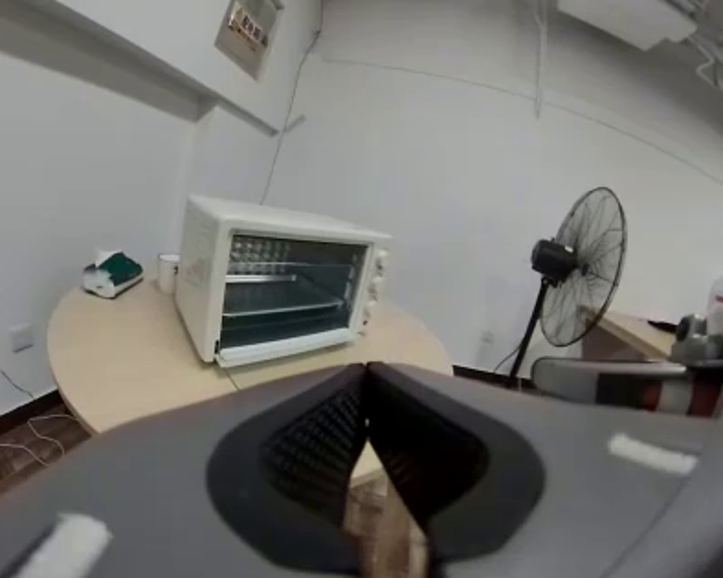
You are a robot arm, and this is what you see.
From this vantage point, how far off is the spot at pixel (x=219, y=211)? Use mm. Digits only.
387
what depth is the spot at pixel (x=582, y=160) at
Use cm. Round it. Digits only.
154
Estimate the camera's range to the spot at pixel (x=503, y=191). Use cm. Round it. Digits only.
167
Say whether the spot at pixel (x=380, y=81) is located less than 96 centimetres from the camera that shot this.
no
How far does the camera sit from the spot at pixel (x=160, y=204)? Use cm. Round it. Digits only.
111
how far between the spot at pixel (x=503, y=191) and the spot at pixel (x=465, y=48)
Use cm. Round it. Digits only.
109
